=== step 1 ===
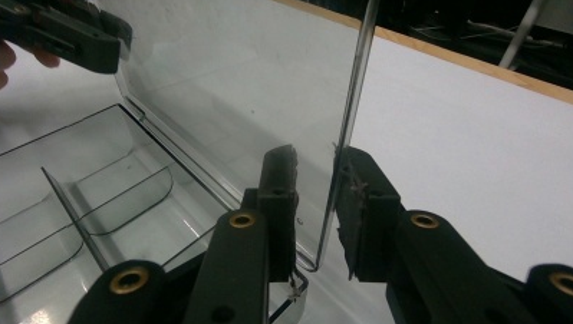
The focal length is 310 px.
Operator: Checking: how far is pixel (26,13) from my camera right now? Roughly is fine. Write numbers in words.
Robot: One hundred sixty-eight millimetres
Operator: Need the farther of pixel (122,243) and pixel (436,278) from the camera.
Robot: Pixel (122,243)
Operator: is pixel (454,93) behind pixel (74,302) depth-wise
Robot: Yes
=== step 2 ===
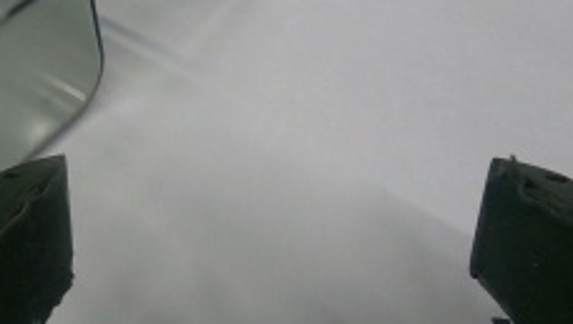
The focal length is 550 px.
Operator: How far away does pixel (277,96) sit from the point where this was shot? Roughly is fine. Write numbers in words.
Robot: One hundred seventy millimetres
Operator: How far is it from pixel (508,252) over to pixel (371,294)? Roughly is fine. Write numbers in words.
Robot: Fifty-three millimetres
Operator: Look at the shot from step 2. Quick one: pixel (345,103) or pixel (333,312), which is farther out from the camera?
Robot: Pixel (345,103)
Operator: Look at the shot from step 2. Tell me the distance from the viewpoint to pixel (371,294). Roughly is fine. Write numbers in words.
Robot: One hundred thirty-four millimetres
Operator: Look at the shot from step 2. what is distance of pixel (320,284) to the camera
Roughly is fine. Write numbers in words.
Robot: One hundred thirty-four millimetres
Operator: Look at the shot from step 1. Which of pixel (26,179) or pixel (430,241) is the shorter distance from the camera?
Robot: Pixel (430,241)
